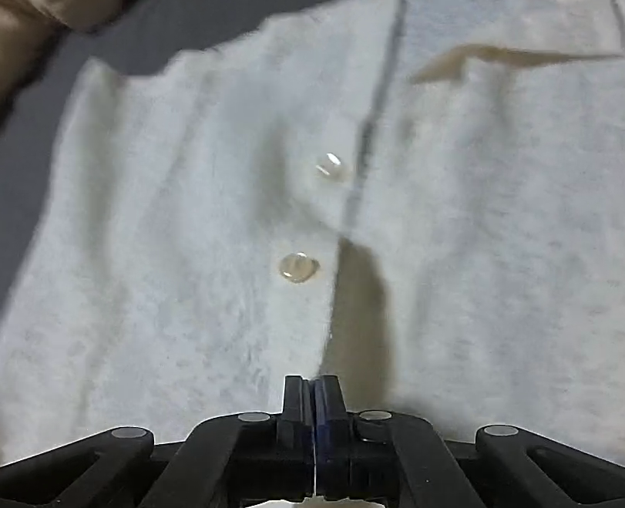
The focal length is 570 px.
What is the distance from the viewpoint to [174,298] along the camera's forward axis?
0.885 feet

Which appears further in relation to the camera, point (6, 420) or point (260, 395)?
point (6, 420)

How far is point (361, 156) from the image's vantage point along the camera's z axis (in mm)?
256

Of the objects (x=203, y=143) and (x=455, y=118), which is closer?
(x=455, y=118)

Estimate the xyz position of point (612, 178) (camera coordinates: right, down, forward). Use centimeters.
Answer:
(11.1, -2.8, 19.1)

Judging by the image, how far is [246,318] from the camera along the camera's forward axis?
245 mm

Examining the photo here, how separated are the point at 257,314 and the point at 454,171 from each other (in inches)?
3.97

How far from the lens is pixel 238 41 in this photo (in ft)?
1.20

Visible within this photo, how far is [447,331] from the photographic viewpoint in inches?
7.78

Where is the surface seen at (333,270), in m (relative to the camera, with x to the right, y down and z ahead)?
(0.008, 0.006, 0.225)

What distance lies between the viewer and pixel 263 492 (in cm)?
9.8

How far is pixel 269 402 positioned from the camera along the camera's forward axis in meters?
0.21

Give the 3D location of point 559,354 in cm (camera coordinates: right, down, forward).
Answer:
(8.0, 3.2, 17.2)

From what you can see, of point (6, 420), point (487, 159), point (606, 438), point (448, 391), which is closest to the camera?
point (606, 438)

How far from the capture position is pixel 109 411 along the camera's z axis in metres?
0.25

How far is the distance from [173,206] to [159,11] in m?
0.26

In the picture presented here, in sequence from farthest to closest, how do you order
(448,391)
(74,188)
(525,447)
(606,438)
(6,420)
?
(74,188), (6,420), (448,391), (606,438), (525,447)

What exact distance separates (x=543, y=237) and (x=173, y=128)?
23.4cm

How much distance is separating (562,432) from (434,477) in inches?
4.11

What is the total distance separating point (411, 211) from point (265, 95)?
130mm

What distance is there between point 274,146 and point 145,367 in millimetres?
126

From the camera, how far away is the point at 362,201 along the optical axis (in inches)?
9.57
